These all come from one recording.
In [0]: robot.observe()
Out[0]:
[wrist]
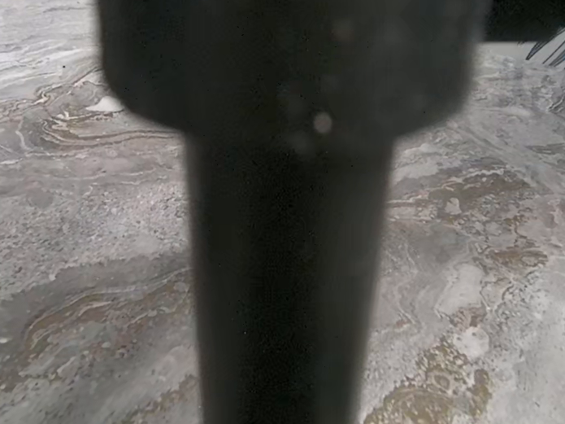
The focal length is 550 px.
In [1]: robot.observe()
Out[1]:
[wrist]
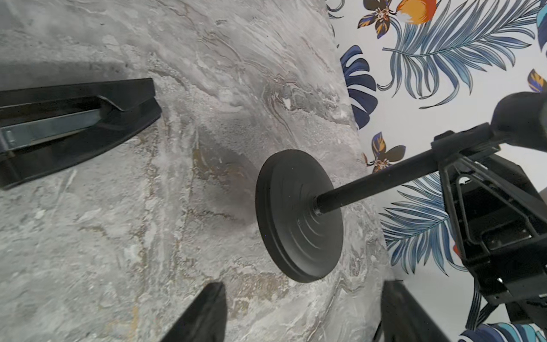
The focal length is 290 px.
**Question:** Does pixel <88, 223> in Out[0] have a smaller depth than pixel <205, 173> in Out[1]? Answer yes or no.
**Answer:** yes

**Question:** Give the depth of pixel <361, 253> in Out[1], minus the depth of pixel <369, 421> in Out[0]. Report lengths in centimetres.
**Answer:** 38.0cm

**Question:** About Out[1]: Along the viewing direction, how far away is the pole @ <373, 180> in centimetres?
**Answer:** 24.1cm

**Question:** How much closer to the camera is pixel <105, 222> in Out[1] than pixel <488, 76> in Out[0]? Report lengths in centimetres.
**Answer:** 23.6cm

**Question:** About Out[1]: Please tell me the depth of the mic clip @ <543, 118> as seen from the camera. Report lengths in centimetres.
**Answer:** 14.8cm

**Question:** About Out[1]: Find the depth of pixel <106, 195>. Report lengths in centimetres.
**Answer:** 22.4cm

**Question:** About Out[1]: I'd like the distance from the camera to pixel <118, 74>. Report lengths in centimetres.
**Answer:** 24.2cm

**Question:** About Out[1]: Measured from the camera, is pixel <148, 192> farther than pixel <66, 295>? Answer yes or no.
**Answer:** yes

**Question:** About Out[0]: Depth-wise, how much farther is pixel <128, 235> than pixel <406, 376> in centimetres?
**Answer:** 3.7cm

